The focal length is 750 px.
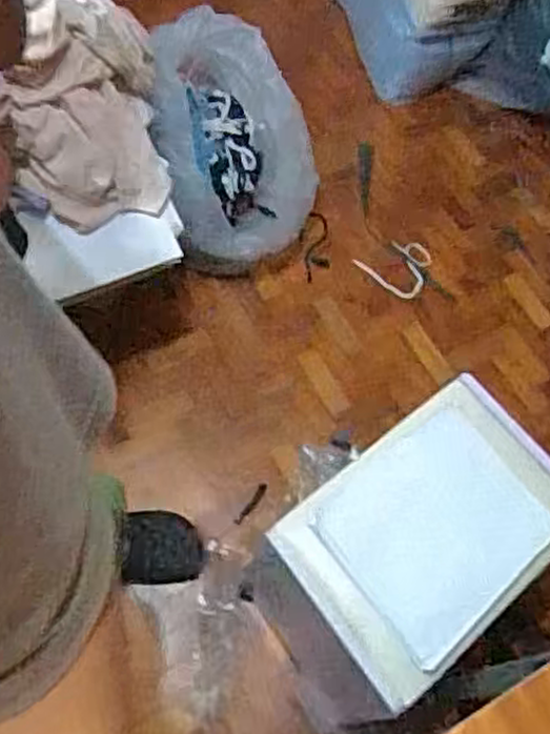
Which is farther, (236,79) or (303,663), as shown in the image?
(236,79)

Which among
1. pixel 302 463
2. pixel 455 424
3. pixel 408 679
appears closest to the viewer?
pixel 408 679

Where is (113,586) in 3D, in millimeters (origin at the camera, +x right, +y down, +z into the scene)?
(-65, 84, 317)

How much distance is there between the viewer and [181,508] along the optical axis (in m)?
1.376

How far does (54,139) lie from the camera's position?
103.2 cm

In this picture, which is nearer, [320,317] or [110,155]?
[110,155]

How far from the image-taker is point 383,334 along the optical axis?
5.105 feet

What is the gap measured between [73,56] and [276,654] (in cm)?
95.8

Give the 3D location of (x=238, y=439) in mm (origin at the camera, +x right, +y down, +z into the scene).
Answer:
(-72, 124, 1440)

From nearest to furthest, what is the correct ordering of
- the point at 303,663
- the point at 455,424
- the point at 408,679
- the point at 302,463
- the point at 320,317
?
1. the point at 408,679
2. the point at 455,424
3. the point at 303,663
4. the point at 302,463
5. the point at 320,317

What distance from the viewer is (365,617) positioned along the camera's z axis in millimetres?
971

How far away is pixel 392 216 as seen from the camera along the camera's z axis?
1.670 m

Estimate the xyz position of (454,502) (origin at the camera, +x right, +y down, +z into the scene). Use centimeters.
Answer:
(21.8, 15.6, 98.6)

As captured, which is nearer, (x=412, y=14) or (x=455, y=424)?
(x=455, y=424)

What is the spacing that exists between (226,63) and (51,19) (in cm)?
52.6

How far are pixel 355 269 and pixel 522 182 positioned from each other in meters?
0.466

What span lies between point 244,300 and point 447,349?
0.416 m

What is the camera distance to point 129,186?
113.9cm

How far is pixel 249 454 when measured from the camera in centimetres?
142.9

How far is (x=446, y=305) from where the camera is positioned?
1.563 metres

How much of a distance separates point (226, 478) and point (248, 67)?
2.628 feet

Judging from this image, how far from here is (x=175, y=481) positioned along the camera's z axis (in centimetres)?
139.8

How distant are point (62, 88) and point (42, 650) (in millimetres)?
910
